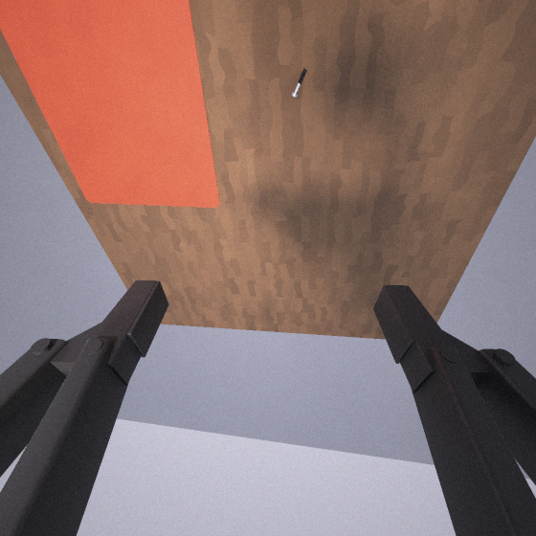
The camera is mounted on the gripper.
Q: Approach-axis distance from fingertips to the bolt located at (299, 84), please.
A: approx. 295 millimetres
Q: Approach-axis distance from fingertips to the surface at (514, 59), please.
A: approx. 276 millimetres
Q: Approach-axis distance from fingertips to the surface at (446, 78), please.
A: approx. 283 millimetres
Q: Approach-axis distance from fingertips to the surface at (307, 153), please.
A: approx. 298 millimetres
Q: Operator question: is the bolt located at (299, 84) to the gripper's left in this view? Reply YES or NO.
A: NO
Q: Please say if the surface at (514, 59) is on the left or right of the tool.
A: right
